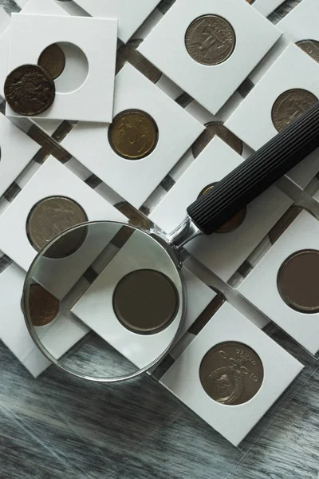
1. Depth estimate for the coin with engraved design seen at [231, 373], please. (Unit: inches) No need to be exact. Tell me briefly.
Close to 15 inches.
2. Tell me if the magnifying glass metal rim seen at [45, 350] is beyond 21 inches from the camera.
Nope
3. How far is the magnifying glass lens seen at [104, 301] to the silver coin seen at [210, 40] in inches? No need to be exact. Tell me briefly.
~5 inches
